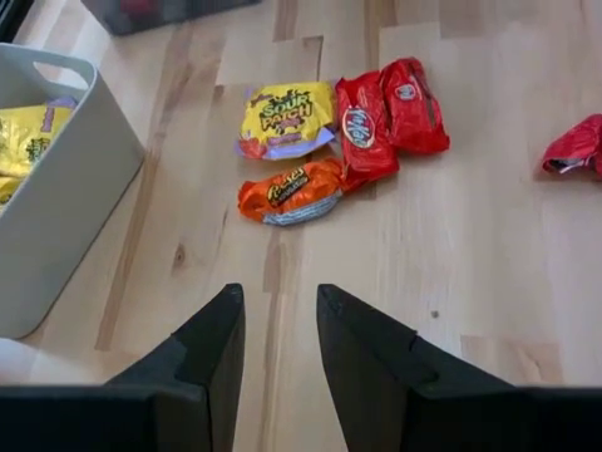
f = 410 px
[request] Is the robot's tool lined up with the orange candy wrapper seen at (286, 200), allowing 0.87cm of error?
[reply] No
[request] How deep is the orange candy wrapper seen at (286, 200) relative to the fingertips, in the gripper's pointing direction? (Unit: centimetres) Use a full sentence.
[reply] Along the tool axis, the orange candy wrapper seen at (286, 200) sits beyond the tool tip by 15.2cm.
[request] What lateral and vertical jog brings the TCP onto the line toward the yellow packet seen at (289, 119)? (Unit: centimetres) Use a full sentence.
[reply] The end effector points straight at the yellow packet seen at (289, 119) after shifting 2.1cm right and 3.0cm up.
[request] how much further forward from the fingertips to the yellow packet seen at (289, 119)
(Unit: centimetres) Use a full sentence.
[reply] Depth-wise, along the approach, the yellow packet seen at (289, 119) lies in front of the fingers by 20.1cm.
